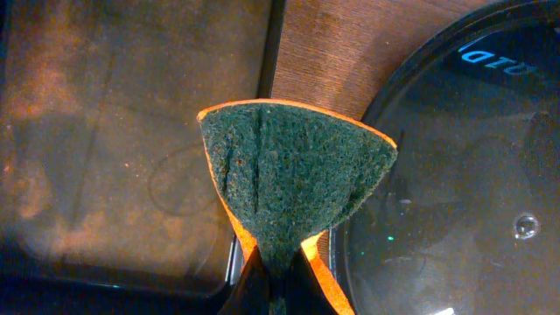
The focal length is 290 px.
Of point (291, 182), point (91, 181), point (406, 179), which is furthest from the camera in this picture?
point (406, 179)

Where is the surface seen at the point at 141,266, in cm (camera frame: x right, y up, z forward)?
(-10.0, -7.8, 20.2)

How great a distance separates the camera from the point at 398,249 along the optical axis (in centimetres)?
22.1

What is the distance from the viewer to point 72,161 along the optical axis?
7.62 inches

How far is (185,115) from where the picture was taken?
0.20m

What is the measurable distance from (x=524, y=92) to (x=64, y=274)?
373mm

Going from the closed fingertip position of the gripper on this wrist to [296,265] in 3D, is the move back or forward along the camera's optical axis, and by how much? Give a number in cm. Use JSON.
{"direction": "back", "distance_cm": 1.9}

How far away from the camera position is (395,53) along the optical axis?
0.21 meters

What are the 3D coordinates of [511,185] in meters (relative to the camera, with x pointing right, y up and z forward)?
(0.188, -0.023, 0.229)

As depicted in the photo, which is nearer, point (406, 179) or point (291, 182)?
point (291, 182)

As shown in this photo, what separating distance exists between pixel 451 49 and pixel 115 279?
0.30m

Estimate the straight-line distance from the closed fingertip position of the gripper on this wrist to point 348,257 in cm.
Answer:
13.6

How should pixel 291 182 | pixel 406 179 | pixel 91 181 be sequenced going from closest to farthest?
pixel 291 182 → pixel 91 181 → pixel 406 179

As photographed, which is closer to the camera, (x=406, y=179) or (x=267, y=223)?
(x=267, y=223)

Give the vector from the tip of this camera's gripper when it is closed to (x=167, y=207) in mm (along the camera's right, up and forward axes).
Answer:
(-80, -2, 107)

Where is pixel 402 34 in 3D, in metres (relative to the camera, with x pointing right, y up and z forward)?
(0.092, 0.094, 0.215)

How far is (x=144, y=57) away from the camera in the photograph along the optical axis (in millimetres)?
195

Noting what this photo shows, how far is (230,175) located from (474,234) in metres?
0.23

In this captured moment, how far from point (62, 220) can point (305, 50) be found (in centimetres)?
20.9

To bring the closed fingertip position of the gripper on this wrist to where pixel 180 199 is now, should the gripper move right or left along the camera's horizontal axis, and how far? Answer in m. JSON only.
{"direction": "left", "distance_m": 0.071}

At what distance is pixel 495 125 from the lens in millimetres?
225

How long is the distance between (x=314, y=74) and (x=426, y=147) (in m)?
0.10

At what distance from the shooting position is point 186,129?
0.659 ft

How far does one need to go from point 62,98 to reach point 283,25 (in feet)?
0.53

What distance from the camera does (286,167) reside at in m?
0.08

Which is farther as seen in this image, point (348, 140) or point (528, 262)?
point (528, 262)

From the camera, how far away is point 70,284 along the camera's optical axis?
0.20 metres
